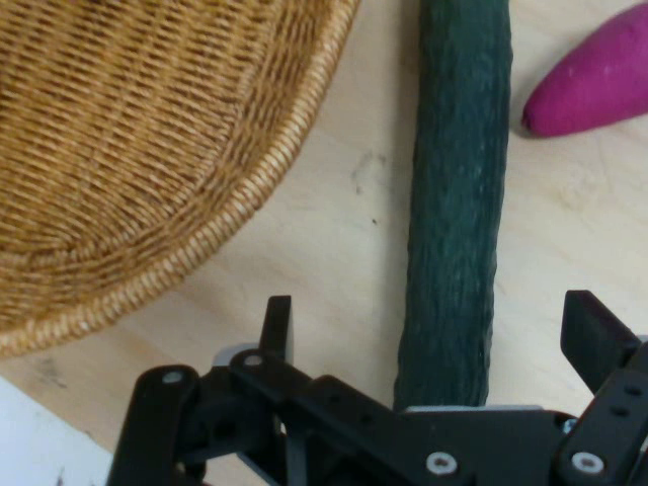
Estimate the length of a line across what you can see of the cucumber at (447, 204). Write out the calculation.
True span: about 3.5 cm
Endpoints: (411, 202), (500, 208)
Apparent span = sqrt((500 - 411)^2 + (208 - 202)^2) = 89 px
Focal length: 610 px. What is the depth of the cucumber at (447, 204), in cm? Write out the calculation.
Depth = focal length * true span / apparent span = 610 * 3.5 / 89 = 24.0 cm
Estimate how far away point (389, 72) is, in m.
0.291
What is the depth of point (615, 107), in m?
0.260
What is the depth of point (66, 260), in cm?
26.5
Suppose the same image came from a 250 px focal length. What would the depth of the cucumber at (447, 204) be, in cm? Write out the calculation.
Depth = focal length * true span / apparent span = 250 * 3.5 / 89 = 9.8 cm
